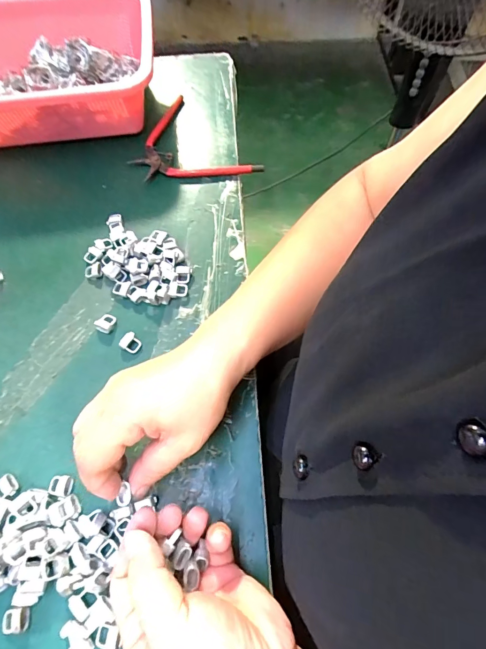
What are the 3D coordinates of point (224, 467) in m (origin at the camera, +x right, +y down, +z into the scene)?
(-0.014, 0.108, 0.279)

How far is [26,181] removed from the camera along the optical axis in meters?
0.419

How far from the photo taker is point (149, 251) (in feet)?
1.183

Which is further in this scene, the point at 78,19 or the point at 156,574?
the point at 78,19

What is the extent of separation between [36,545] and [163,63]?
0.571 meters

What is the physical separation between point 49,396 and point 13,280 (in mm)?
130

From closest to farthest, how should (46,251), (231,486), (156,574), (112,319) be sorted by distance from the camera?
(156,574) → (231,486) → (112,319) → (46,251)

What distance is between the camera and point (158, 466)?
0.236 meters

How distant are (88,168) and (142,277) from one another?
0.177 meters

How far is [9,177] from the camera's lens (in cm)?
42.3

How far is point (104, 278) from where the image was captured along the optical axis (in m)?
0.355

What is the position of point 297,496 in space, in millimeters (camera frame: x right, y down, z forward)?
(28, 88, 189)

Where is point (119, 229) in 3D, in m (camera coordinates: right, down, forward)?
(-0.126, -0.096, 0.374)

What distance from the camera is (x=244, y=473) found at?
0.278 m

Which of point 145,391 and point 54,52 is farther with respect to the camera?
point 54,52

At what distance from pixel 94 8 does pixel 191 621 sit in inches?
23.88

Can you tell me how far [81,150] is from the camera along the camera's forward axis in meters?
0.435

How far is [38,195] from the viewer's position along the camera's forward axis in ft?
1.343

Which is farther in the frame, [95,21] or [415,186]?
[95,21]

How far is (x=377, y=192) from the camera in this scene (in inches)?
11.21

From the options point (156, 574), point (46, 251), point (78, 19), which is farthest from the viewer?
point (78, 19)

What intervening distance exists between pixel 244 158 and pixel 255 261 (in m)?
0.745

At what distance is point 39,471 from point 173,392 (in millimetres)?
143
